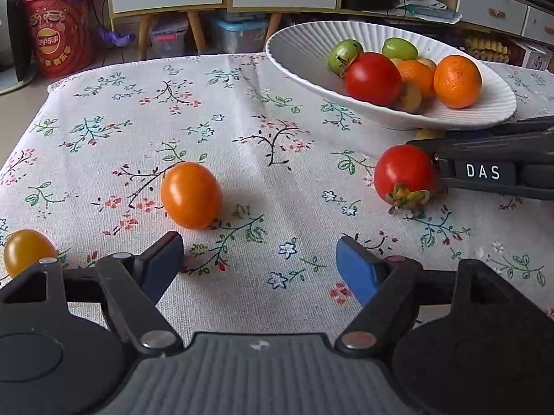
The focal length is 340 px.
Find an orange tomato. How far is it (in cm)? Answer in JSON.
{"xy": [191, 195], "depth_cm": 15.2}
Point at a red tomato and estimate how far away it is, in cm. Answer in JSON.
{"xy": [405, 176], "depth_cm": 16.2}
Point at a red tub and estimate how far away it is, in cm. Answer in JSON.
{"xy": [57, 33], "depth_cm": 93.2}
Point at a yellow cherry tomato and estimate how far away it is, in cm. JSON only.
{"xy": [29, 252], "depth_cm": 11.9}
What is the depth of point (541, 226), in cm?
15.8
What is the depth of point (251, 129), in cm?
22.1
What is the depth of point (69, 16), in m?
0.93
